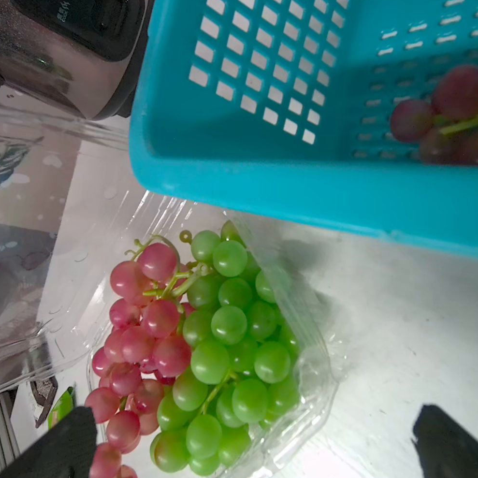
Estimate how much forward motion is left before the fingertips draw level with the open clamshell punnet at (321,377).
~62 mm.
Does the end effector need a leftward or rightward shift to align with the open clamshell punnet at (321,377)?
Right.
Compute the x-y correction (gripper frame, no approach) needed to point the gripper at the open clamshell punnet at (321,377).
34 mm to the right; 52 mm down.
